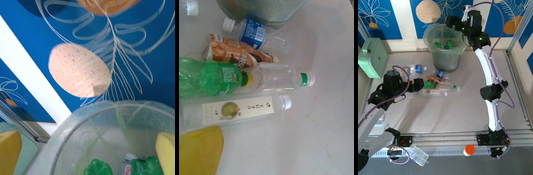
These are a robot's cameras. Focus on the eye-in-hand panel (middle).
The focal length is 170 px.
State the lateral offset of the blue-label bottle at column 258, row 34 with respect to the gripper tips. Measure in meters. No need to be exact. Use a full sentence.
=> Lining my fingers up with the blue-label bottle at column 258, row 34 takes a sideways move of 0.07 m to the left.
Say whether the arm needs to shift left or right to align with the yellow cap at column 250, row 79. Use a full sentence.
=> With respect to the fingers, the yellow cap at column 250, row 79 is located on the left.
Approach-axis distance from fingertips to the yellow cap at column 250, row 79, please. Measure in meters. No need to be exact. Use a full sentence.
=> Counting only the direction the gripper points, the yellow cap at column 250, row 79 is ahead of the jaw tips by 0.24 m.
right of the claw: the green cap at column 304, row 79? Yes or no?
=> Yes
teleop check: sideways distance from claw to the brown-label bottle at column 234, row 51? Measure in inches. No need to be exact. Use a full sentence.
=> The left/right displacement of the brown-label bottle at column 234, row 51 relative to the tool tip is 4 in to the left.
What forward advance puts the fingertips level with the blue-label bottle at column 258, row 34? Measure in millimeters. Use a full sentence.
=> The along-axis distance from the fingertips to the blue-label bottle at column 258, row 34 works out to 300 mm.
